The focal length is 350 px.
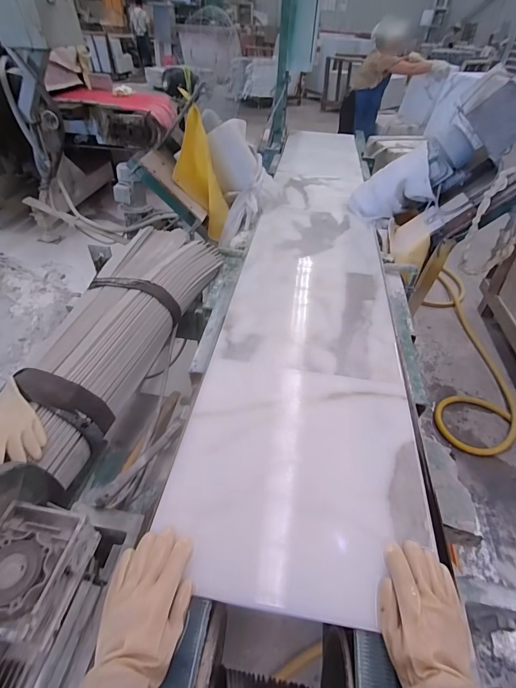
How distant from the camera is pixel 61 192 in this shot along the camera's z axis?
2335 mm

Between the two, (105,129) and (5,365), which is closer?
(5,365)

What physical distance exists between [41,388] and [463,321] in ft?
7.330

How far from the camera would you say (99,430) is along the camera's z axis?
2.825ft

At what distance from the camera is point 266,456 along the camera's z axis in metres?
0.693

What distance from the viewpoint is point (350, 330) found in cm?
92.1

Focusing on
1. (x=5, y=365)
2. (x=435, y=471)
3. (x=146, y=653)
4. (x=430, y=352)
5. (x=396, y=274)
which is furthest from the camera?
(x=430, y=352)

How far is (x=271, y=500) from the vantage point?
25.55 inches

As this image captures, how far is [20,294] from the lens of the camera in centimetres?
206.0

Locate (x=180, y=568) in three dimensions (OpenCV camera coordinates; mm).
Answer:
(-112, 322, 517)

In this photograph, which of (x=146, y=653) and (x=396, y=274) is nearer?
(x=146, y=653)

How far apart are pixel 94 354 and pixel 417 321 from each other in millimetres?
1892

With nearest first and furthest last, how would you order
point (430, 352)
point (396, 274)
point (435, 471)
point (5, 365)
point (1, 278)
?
point (435, 471) → point (396, 274) → point (5, 365) → point (430, 352) → point (1, 278)

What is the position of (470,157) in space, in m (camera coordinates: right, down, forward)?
(0.761, -0.668, 1.215)

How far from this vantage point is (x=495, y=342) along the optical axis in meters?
1.971

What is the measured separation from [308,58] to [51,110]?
1542 millimetres

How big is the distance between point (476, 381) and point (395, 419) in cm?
137.2

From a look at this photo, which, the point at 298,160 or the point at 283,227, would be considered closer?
the point at 283,227

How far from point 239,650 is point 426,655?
32.96 inches

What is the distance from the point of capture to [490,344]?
1983 millimetres

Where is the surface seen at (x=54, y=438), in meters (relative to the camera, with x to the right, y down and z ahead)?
(-0.441, 0.203, 0.769)

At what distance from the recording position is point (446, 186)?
50.86 inches

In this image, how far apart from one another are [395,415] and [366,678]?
41.5 centimetres
